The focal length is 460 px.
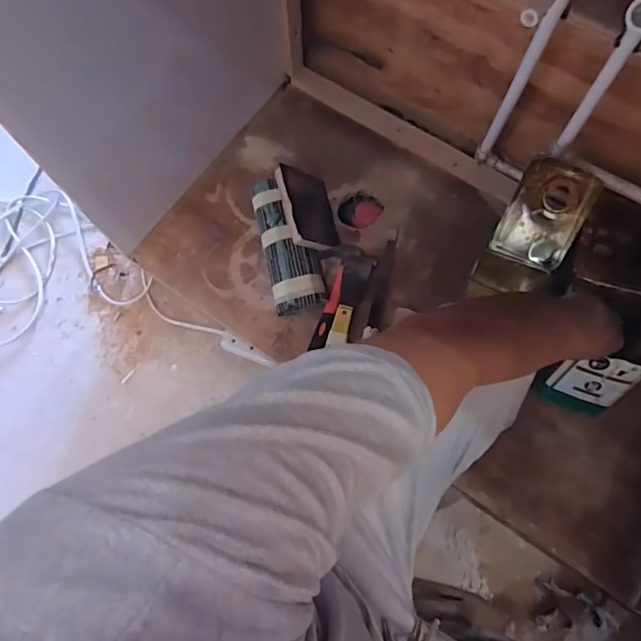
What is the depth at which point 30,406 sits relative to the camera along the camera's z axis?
0.834m

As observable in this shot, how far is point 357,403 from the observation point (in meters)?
0.225

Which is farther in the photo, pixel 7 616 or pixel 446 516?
pixel 446 516

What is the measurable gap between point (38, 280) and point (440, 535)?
0.890 m

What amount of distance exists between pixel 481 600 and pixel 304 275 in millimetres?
603

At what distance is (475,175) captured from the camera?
87.3 centimetres

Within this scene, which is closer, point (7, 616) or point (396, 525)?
point (7, 616)

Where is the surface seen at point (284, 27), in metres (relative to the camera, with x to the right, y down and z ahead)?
(-0.065, -0.526, 0.819)

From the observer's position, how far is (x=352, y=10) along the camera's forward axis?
32.47 inches

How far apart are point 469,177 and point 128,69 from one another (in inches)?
23.84

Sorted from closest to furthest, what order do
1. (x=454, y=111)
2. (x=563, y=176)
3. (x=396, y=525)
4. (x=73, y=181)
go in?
(x=396, y=525), (x=73, y=181), (x=563, y=176), (x=454, y=111)

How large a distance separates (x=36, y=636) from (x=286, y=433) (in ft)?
0.326

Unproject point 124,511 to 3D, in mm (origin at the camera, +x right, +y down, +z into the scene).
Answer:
(-63, 61, 146)

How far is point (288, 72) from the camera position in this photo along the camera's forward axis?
910 millimetres

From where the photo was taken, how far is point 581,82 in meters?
0.693

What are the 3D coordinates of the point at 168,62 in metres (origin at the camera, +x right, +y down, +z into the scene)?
(-0.225, -0.382, 0.674)

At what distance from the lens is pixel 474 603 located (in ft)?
2.356

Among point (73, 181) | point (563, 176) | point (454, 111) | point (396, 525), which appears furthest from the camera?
point (454, 111)

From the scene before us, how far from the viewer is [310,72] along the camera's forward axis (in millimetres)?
931

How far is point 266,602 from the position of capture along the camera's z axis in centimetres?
15.7

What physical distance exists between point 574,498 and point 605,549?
7.9cm

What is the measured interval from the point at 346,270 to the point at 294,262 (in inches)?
3.72
